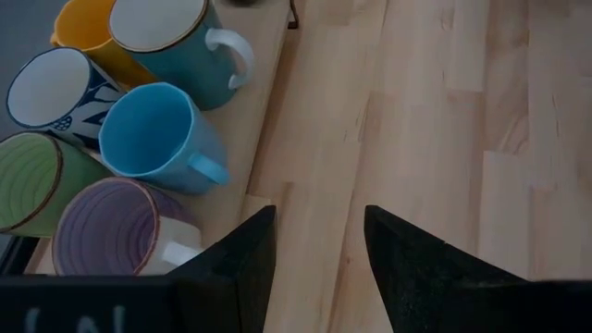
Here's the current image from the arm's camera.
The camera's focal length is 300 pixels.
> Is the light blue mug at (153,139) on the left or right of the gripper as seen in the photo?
left
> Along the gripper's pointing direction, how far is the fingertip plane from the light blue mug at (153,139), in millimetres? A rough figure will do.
189
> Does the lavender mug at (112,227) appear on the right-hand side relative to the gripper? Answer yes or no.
No
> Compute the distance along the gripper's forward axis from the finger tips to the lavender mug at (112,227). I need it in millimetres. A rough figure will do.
129
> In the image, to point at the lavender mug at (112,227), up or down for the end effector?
down
